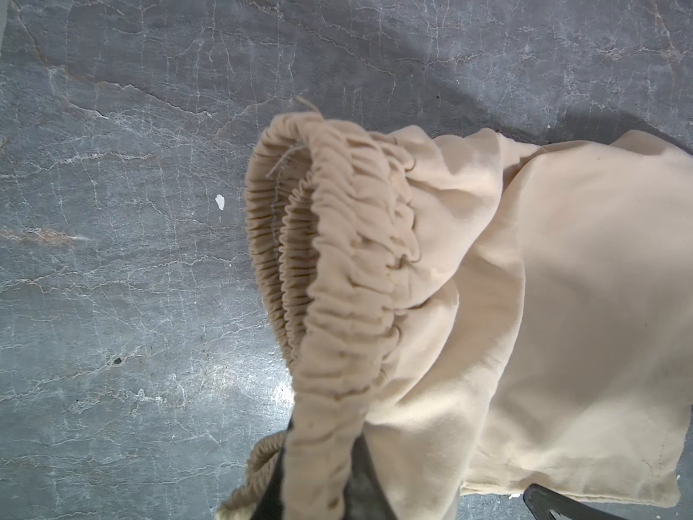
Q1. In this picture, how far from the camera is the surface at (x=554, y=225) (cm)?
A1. Approx. 24.9 centimetres

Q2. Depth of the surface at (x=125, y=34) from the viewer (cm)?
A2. Approx. 17.5 centimetres

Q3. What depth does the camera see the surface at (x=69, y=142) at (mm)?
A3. Approx. 177 millimetres

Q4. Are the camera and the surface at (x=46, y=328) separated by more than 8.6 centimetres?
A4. Yes

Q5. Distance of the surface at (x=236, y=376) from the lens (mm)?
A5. Approx. 227 millimetres

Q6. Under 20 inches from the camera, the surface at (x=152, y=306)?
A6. Yes

